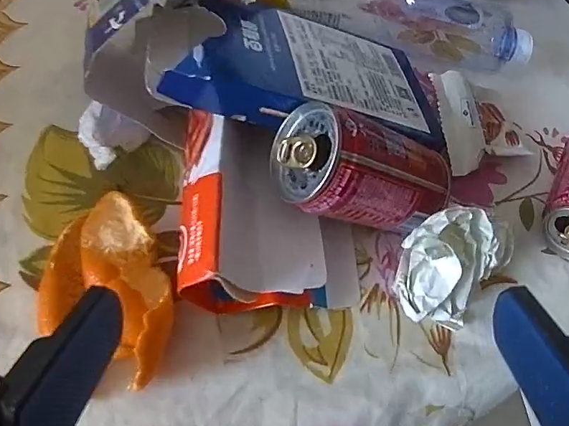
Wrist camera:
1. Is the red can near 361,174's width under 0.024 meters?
no
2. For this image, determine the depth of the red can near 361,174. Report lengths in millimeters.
187 millimeters
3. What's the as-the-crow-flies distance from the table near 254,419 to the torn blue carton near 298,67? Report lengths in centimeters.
17.8 centimeters
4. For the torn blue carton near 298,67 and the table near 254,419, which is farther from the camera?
the torn blue carton
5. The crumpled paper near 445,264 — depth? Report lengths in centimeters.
19.9 centimeters
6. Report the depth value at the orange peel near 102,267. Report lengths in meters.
0.187 meters
